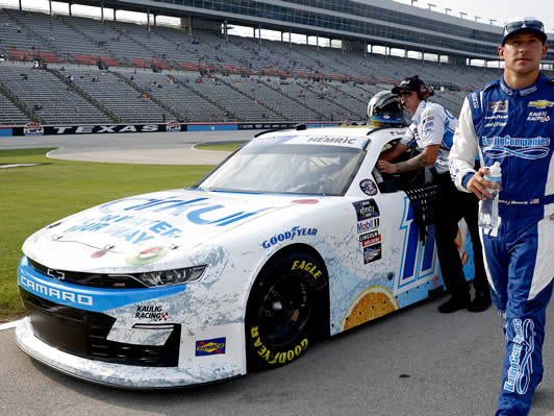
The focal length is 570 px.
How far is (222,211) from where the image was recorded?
3607 millimetres

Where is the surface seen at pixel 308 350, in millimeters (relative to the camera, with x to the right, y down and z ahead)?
(206, 918, 3685)

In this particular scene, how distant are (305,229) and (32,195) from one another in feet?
28.5

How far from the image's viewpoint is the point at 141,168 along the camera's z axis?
16.4m

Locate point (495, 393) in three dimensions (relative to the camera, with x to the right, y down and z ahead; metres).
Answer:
(1.17, 1.00, 2.99)

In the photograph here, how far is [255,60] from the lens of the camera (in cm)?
5548

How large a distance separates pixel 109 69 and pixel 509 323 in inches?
1767

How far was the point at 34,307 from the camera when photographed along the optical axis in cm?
334

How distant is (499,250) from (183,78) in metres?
45.6

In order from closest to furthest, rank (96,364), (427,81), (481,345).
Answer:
(96,364) < (481,345) < (427,81)

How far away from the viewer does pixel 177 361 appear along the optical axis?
9.82ft

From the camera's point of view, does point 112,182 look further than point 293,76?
No

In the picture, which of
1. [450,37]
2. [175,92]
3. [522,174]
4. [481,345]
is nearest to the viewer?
[522,174]

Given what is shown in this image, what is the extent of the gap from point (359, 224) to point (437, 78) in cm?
7055

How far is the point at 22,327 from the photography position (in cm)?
363

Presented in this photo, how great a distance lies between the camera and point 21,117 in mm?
33069

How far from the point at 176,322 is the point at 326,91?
52.5 metres

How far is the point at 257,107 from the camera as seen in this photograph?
1789 inches

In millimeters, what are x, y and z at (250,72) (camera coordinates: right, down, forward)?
(-2347, -12216, 52183)

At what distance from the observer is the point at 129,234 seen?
3.32 m

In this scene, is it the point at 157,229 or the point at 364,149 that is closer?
the point at 157,229

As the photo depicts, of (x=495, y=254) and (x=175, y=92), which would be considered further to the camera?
(x=175, y=92)

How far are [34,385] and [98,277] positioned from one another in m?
0.77
